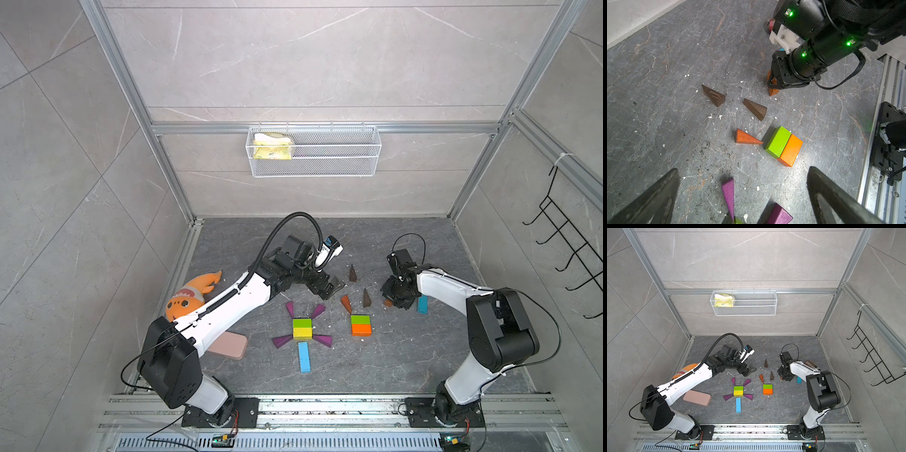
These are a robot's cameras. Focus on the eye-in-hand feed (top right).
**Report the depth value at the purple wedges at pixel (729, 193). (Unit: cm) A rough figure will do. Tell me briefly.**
24 centimetres or so.

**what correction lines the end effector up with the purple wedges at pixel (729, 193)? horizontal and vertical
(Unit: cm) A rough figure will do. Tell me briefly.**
Just 3 centimetres left and 15 centimetres down.

